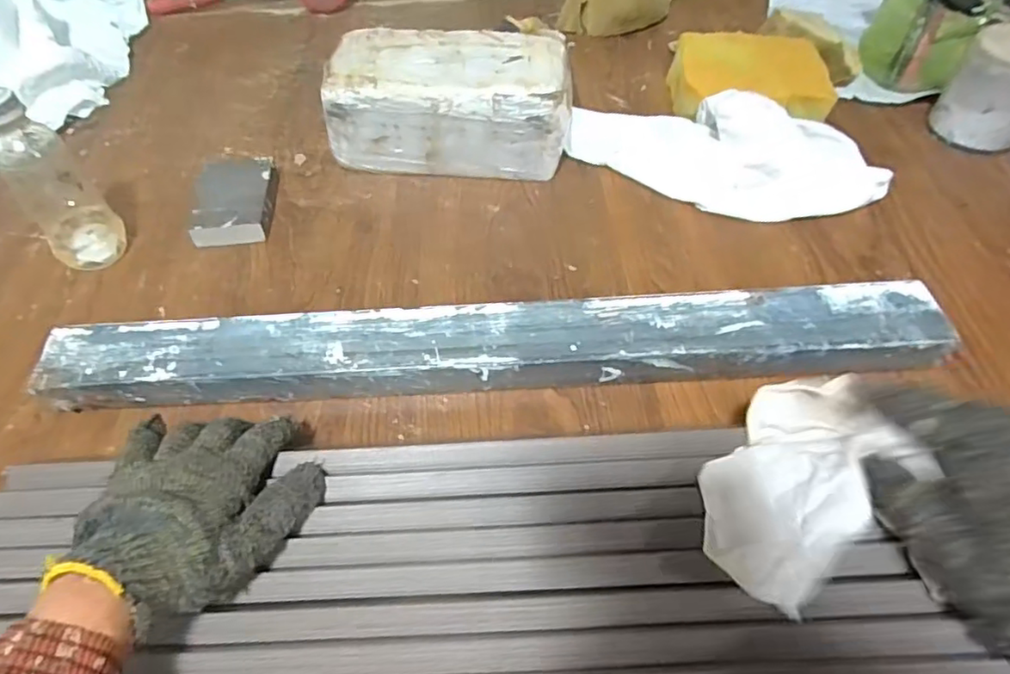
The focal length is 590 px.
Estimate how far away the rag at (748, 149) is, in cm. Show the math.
Opposite edges: (572, 118), (890, 189)
Physical span ≈ 30.9 cm
Span in pixels = √((890 − 572)² + (189 − 118)²) = 326 px
Depth = focal length × physical span ÷ span in pixels = 590 × 30.9 ÷ 326 = 55.9 cm
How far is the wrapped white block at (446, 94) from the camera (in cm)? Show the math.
Opposite edges: (320, 99), (572, 107)
Physical span ≈ 25.4 cm
Span in pixels = √((572 − 320)² + (107 − 99)²) = 252 px
Depth = focal length × physical span ÷ span in pixels = 590 × 25.4 ÷ 252 = 59.5 cm
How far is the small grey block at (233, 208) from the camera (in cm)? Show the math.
Opposite edges: (233, 157), (233, 245)
Physical span ≈ 8.8 cm
Span in pixels = 245 − 157 = 88 px
Depth = focal length × physical span ÷ span in pixels = 590 × 8.8 ÷ 88 = 59.0 cm
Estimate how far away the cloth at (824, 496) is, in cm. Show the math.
Opposite edges: (877, 412), (721, 570)
Physical span ≈ 12.1 cm
Span in pixels = √((877 − 721)² + (570 − 412)²) = 222 px
Depth = focal length × physical span ÷ span in pixels = 590 × 12.1 ÷ 222 = 32.2 cm
